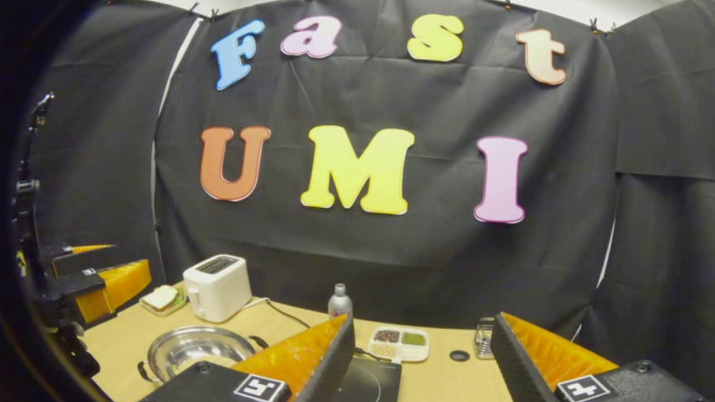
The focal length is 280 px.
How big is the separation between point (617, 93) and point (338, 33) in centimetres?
113.7

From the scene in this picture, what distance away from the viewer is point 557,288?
0.729 metres

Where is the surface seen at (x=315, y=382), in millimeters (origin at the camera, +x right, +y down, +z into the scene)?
(-20, 74, 82)

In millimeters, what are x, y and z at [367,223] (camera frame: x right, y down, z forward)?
(31, 83, 905)

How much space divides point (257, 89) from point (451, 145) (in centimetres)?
79.9

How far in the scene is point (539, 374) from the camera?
66mm

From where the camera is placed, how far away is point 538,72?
770 mm

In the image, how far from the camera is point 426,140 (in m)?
0.877

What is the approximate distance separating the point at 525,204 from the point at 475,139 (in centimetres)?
29.0

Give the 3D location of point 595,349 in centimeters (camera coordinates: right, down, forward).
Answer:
(76.6, 58.2, 55.9)

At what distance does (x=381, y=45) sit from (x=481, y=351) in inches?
46.47

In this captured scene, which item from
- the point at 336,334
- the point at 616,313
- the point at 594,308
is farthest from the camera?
the point at 594,308

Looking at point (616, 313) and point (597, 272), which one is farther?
point (597, 272)

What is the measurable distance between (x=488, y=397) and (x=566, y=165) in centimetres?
82.3

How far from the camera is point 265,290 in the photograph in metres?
1.001

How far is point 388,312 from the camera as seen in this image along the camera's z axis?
35.12 inches

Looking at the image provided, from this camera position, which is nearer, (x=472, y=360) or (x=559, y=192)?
(x=472, y=360)

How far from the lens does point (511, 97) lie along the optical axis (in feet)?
2.625

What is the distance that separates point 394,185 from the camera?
0.888 meters

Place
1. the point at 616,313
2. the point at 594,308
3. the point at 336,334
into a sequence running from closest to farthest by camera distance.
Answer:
the point at 336,334
the point at 616,313
the point at 594,308

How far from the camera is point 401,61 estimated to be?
90.2 cm

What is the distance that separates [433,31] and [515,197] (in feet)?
2.575

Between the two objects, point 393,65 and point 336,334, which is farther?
point 393,65
